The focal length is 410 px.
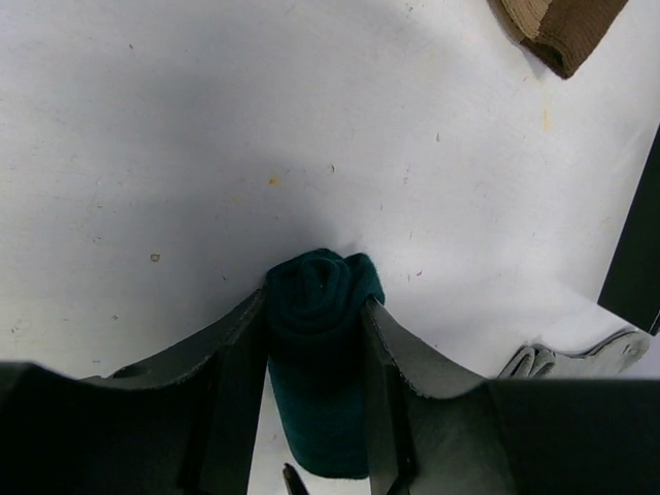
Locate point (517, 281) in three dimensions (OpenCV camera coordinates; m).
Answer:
(0.121, 0.020, 0.258)

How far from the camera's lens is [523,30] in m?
0.144

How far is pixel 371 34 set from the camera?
0.407 feet

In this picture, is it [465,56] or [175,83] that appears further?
[465,56]

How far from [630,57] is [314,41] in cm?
18.7

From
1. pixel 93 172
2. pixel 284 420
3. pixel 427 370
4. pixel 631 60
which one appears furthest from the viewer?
pixel 631 60

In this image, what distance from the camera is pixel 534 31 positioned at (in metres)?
0.144

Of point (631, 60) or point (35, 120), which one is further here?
point (631, 60)

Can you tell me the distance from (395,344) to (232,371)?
0.037m

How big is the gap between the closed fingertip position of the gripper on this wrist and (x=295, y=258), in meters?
0.016

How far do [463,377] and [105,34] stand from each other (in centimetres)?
10.4

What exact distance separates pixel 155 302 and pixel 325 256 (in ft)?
0.201

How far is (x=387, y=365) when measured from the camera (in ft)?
0.262

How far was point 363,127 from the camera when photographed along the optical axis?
139 millimetres

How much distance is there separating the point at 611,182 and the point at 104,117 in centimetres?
29.1

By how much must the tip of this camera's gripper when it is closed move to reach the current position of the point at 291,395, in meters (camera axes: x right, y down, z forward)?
(-0.007, 0.034, -0.005)

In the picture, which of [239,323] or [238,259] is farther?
[238,259]

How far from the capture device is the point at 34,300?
0.109 metres

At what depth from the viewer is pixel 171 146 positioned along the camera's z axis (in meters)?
0.109

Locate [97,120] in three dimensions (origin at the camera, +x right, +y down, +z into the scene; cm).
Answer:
(-5.6, -3.2, 9.7)

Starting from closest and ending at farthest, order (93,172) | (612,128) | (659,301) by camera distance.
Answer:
(93,172) < (612,128) < (659,301)

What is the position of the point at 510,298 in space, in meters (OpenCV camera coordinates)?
(0.121, 0.032, 0.266)

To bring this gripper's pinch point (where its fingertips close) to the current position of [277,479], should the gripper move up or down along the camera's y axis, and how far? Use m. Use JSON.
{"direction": "down", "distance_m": 0.109}

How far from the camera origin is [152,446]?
5.7 centimetres

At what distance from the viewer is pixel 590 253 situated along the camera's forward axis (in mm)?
302

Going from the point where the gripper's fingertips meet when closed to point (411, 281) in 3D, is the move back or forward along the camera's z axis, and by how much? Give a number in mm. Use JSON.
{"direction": "forward", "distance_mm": 48}
